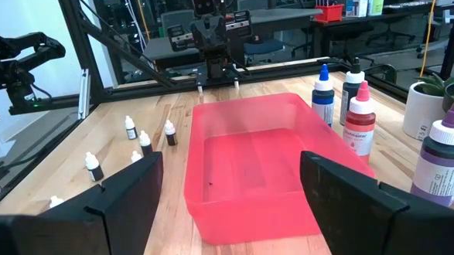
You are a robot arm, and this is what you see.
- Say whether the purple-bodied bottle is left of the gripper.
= no
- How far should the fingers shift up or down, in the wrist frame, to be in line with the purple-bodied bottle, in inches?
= 4.0 down
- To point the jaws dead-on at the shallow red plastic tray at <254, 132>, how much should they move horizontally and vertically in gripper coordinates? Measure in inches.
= 2.8 to the right, 5.3 down
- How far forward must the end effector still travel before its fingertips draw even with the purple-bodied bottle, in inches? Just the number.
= 4.8
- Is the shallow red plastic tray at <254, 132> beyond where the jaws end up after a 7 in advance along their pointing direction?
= yes
